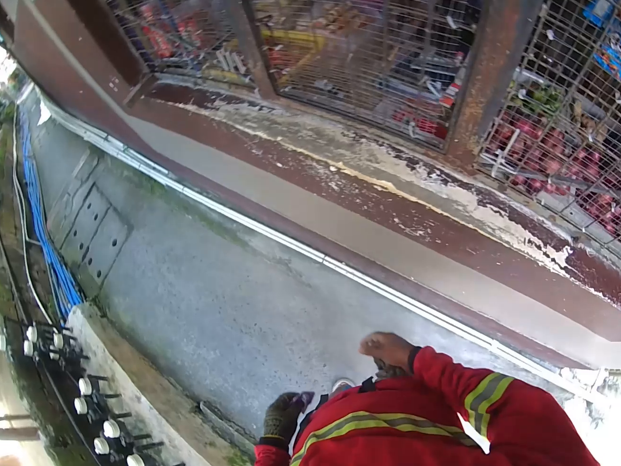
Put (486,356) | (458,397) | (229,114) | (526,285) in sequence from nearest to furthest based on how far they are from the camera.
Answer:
(458,397)
(526,285)
(229,114)
(486,356)

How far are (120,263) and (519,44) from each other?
242.8cm

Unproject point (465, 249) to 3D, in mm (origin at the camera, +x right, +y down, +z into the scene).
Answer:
(292, 29, 496)

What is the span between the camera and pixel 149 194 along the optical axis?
1988mm

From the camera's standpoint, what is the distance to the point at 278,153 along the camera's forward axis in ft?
1.949

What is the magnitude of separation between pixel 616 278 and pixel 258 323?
5.002 feet

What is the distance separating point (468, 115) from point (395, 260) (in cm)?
71.9

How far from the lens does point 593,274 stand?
323 millimetres

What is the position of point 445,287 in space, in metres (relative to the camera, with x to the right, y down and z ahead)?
(0.467, 0.190, 0.931)

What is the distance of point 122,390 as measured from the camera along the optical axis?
50.87 inches

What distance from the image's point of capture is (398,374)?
21.99 inches

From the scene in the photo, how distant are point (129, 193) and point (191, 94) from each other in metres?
1.893

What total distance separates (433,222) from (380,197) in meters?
0.106

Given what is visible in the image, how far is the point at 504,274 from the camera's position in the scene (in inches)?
18.90

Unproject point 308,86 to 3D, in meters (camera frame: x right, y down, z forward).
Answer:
(-0.014, -0.272, 0.496)

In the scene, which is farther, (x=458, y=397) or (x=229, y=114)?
(x=229, y=114)

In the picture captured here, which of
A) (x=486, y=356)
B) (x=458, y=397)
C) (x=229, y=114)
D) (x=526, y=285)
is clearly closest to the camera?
(x=458, y=397)

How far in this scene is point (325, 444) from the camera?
328 millimetres

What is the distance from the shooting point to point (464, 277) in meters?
0.873

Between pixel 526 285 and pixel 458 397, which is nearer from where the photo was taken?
pixel 458 397

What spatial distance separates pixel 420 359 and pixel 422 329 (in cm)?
82.5

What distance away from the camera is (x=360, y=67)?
1.240 feet

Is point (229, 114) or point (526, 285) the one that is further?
point (229, 114)
